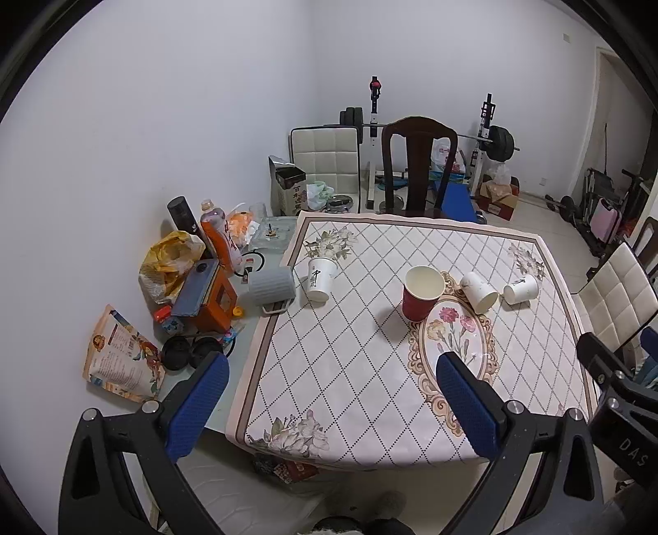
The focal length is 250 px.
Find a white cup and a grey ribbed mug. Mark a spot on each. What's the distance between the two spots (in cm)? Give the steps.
White cup: pixel (480, 294), depth ≈ 50.4 cm
Grey ribbed mug: pixel (270, 287), depth ≈ 55.7 cm
Offset across the image ≈ 47.8 cm
Depth offset = 55.7 − 50.4 = 5.3 cm
Distance = √(offset across the image² + depth offset²) = √(47.8² + 5.3²) = 48.1 cm
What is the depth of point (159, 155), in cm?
46.6
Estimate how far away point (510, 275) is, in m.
0.605
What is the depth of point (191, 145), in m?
0.577
